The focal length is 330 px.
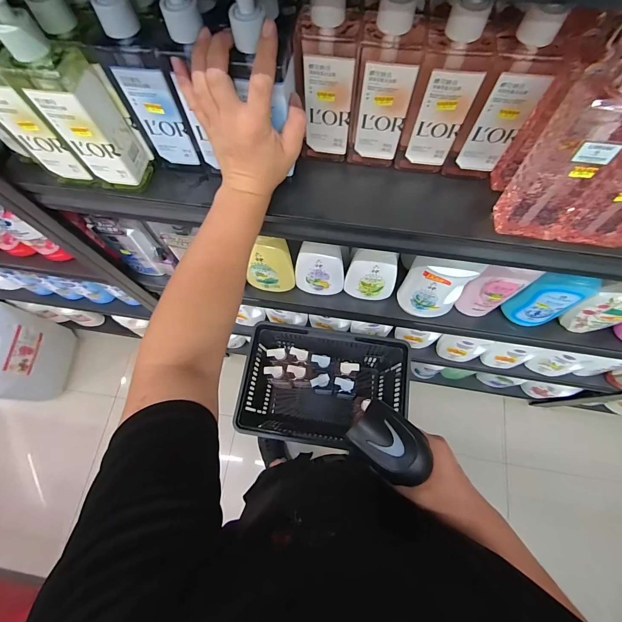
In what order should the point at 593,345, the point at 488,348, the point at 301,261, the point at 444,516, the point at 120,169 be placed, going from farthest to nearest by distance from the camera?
the point at 488,348 → the point at 593,345 → the point at 301,261 → the point at 120,169 → the point at 444,516

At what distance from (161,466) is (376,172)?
0.47 metres

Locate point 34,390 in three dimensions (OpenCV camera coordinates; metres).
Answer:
(-1.234, 0.355, 1.460)

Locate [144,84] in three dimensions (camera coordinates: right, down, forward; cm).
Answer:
(-18.8, -25.4, 36.9)

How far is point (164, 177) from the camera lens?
495 mm

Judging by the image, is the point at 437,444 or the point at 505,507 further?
the point at 505,507

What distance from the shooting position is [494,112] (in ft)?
1.23

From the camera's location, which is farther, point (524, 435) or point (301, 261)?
point (524, 435)

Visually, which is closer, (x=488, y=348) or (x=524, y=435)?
(x=488, y=348)

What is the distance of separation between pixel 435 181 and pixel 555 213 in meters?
0.17

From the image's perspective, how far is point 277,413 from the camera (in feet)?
3.79

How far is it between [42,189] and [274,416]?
0.89m

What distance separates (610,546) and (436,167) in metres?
1.80

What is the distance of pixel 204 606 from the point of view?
320mm

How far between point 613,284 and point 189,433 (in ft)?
2.36

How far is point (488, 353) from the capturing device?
99.9cm

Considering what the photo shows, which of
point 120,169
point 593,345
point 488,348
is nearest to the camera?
point 120,169

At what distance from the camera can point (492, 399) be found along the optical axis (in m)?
1.56

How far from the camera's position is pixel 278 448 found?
1488mm

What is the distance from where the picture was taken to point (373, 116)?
0.41m

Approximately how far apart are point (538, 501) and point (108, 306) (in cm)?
198.8

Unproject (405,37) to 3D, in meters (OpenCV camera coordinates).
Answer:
(0.100, -0.287, 0.344)

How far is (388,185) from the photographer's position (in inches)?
20.16
